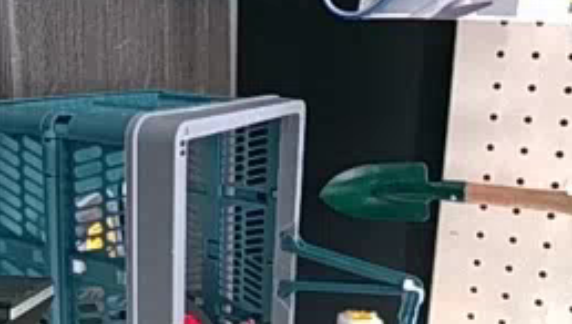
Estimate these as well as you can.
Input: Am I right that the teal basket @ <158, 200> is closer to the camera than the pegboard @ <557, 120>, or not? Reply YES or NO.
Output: YES
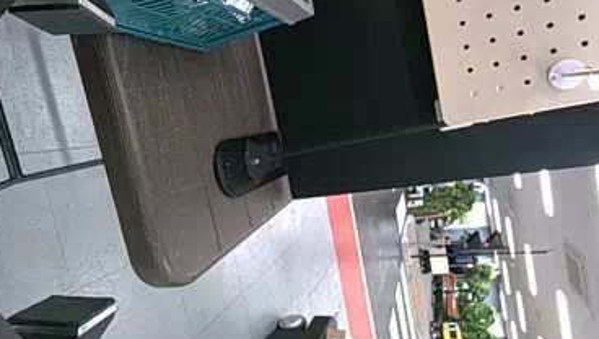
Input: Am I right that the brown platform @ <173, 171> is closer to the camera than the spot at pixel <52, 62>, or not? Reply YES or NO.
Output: YES
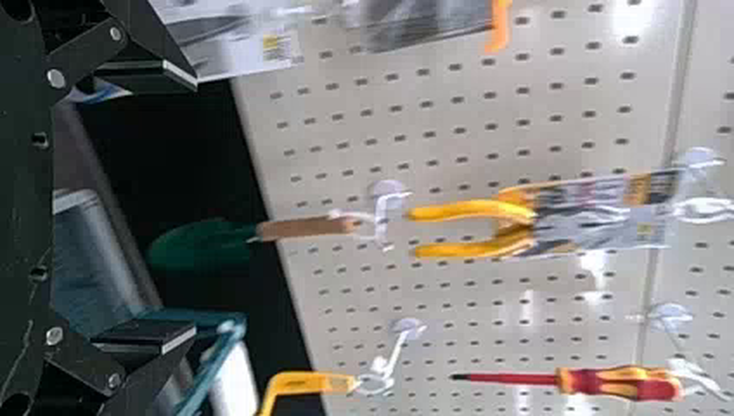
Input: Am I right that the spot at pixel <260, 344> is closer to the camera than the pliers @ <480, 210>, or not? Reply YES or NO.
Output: NO
